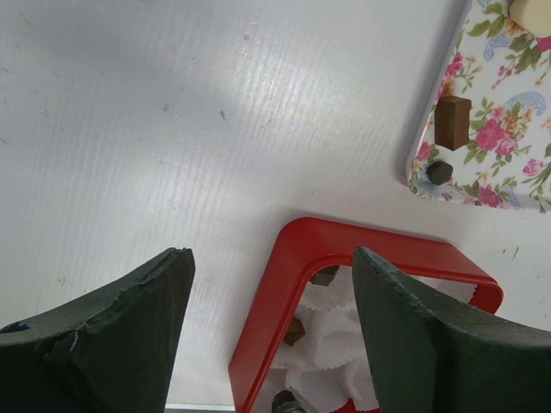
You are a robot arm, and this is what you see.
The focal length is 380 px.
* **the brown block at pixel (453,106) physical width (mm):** 23
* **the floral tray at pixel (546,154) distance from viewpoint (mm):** 320
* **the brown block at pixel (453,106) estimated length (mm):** 37
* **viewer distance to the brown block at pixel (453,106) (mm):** 262
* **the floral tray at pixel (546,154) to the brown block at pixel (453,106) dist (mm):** 125
